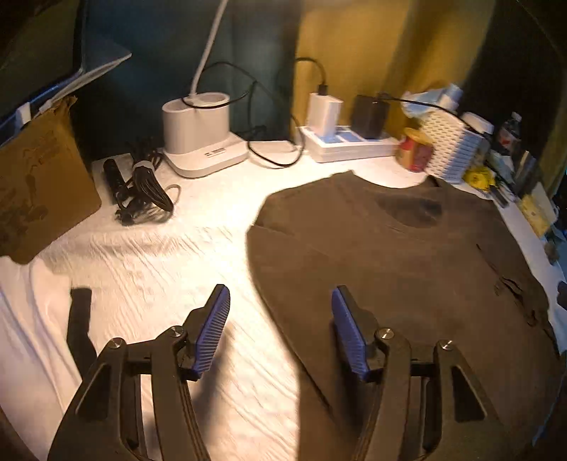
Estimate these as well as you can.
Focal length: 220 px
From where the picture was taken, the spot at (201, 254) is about 0.165 m away.
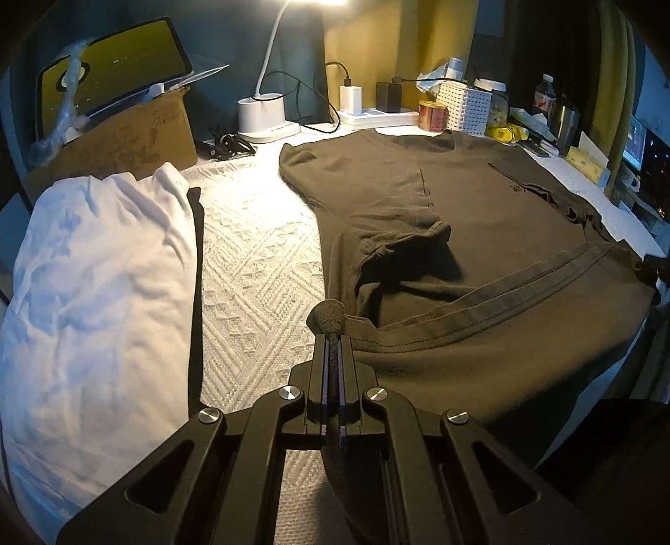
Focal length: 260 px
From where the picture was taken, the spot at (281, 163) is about 0.292 m away.
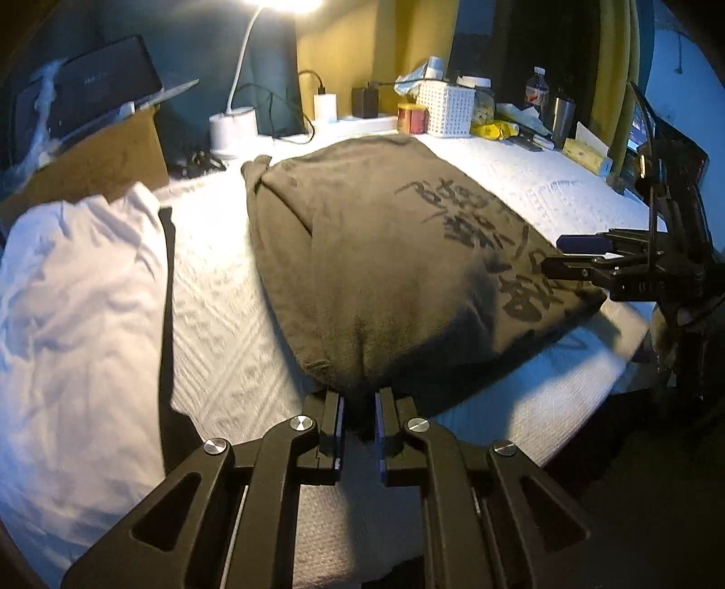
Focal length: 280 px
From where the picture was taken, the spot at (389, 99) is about 0.477 m away.
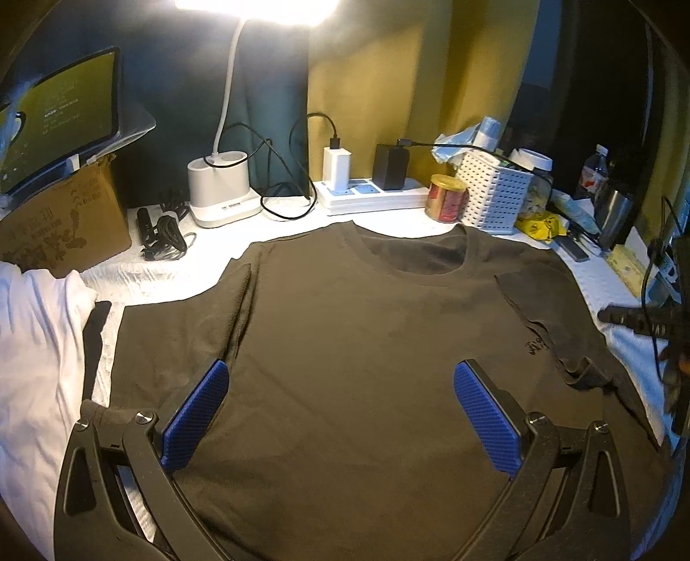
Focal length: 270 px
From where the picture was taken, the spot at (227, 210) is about 0.324 m away.
